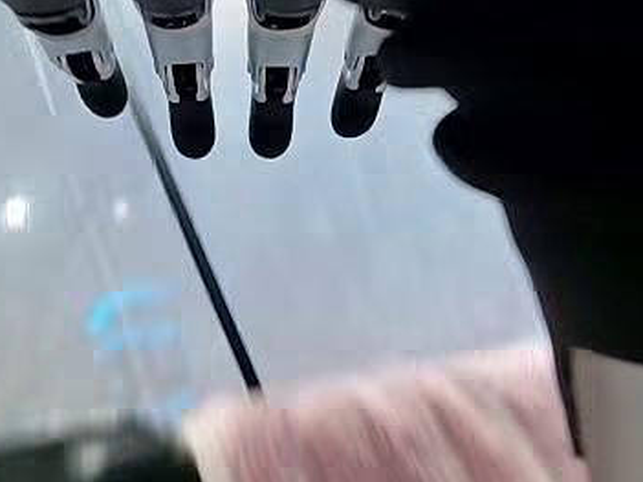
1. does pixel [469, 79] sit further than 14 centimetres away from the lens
Nope
